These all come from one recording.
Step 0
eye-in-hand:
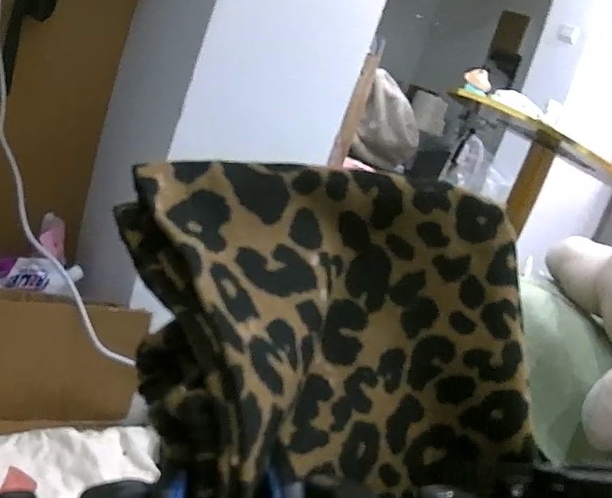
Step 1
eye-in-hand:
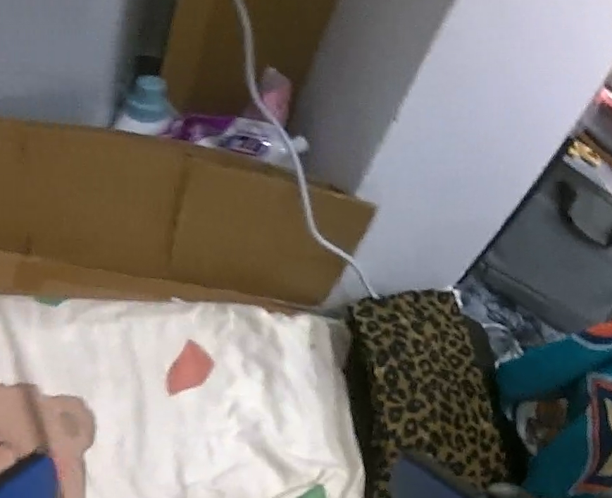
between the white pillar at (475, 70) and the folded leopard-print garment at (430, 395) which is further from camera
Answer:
The folded leopard-print garment.
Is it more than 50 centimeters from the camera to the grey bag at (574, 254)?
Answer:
Yes.
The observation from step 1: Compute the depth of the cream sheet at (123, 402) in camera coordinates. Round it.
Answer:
57 centimeters.
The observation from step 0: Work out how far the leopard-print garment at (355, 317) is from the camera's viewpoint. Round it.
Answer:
21 centimeters.
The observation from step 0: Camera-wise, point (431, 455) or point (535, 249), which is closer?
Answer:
Point (431, 455).
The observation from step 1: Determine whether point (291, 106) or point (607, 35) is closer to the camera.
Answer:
Point (607, 35).
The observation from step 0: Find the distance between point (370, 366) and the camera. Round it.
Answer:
21 centimeters.
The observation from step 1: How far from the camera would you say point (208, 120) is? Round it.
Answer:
65 centimeters.
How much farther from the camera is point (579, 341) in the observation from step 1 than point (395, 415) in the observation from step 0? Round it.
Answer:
41 centimeters.
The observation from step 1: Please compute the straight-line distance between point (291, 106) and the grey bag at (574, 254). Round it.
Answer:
61 centimeters.
